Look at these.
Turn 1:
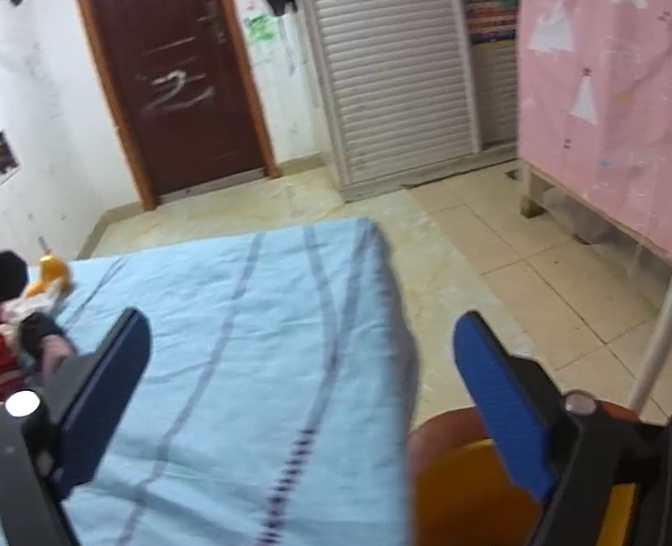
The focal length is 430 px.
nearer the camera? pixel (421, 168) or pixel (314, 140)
pixel (421, 168)

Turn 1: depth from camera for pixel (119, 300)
1.1 feet

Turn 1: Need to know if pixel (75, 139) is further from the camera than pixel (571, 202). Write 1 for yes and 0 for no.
1

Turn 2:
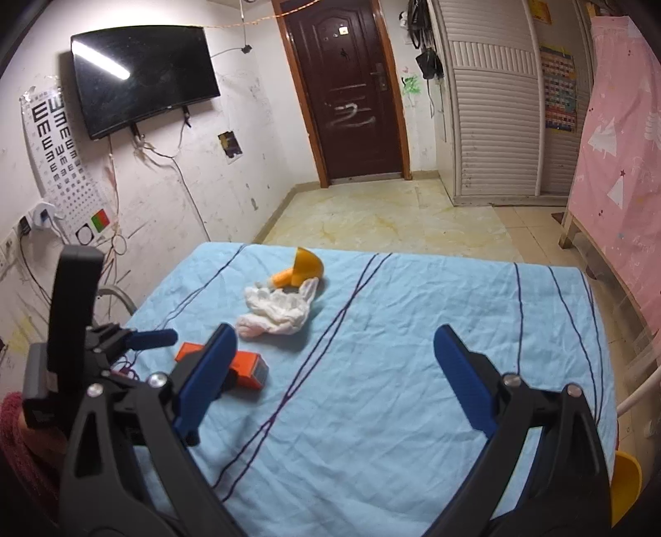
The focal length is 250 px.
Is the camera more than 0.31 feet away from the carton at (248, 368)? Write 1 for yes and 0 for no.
1

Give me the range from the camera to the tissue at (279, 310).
0.8 feet

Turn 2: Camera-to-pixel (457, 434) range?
0.4 feet

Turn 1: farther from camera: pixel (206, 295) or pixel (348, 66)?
pixel (348, 66)

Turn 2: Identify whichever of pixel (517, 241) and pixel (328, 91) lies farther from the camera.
pixel (328, 91)

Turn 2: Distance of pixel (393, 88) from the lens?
5.7 feet

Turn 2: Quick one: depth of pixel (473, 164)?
4.9 feet

